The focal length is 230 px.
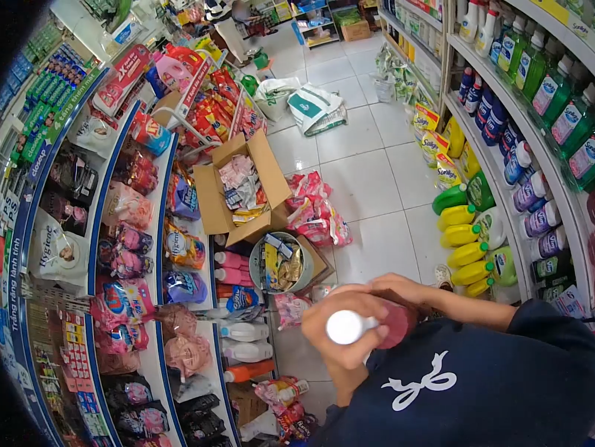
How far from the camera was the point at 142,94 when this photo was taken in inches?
56.65

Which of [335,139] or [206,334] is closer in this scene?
[206,334]

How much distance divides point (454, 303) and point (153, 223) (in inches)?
42.54

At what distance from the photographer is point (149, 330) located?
0.725 m

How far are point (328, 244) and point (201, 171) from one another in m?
0.853

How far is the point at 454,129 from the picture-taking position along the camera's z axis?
1026 mm

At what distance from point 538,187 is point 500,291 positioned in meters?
0.668

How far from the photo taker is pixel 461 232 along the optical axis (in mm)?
937

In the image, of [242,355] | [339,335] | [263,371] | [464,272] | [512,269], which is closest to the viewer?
[339,335]

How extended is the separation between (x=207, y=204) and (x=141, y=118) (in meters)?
0.599

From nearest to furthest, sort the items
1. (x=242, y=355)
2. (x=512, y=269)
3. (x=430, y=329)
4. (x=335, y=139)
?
(x=430, y=329) → (x=512, y=269) → (x=242, y=355) → (x=335, y=139)

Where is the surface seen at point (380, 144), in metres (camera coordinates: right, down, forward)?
(0.598, -0.587, 1.542)

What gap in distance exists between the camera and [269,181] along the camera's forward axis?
41.31 inches

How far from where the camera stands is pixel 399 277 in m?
0.360

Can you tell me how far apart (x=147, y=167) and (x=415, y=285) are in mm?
1158

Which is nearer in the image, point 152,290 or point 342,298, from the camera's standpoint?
point 342,298

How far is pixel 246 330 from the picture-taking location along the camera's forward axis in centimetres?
116.8

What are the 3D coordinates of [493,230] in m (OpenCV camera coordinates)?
(0.948, 0.032, 0.822)

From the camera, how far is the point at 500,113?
1.953 ft

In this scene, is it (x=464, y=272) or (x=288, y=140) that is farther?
(x=288, y=140)

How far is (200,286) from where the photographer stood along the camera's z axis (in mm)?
1072

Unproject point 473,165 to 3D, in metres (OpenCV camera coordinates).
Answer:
(0.993, -0.343, 0.998)

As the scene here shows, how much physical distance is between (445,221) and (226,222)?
1.173 meters
